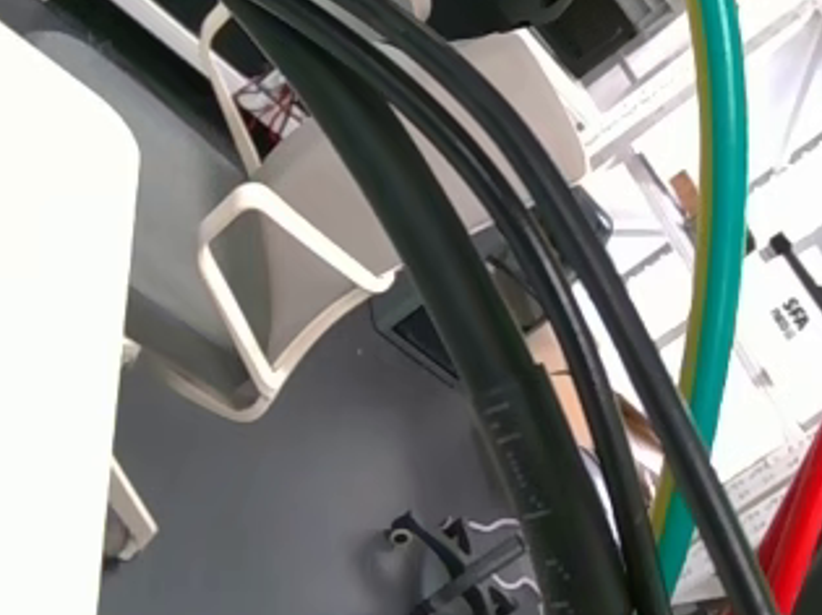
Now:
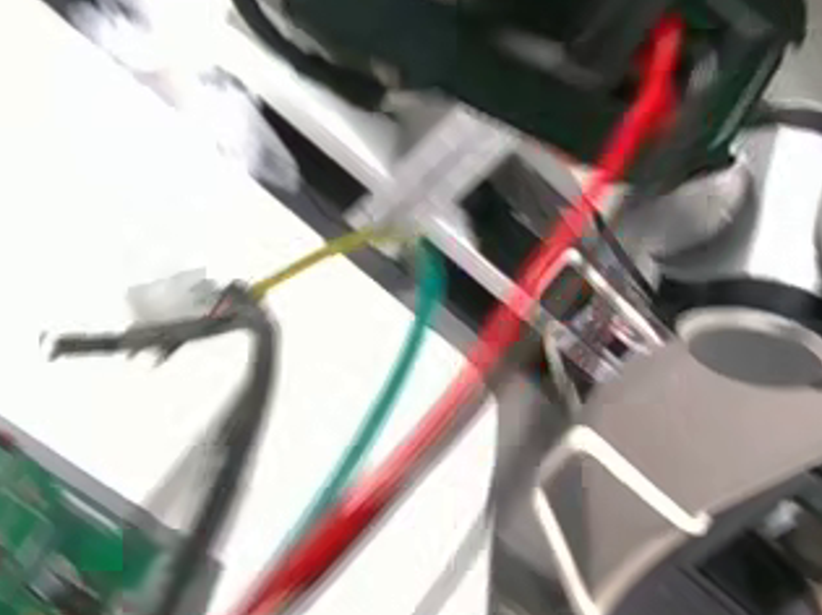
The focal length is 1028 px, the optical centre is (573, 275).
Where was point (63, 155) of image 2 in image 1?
out of view
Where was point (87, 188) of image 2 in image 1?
out of view
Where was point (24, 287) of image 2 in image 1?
out of view
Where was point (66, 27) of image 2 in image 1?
out of view
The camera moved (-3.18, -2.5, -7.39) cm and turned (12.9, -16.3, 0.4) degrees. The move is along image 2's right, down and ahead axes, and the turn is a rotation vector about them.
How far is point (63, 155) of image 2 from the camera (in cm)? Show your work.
Match in image 1: out of view, so can't triangulate
Depth by eye ≈ 74.3 cm
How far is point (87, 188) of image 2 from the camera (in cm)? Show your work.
Match in image 1: out of view, so can't triangulate
Depth by eye ≈ 73.6 cm
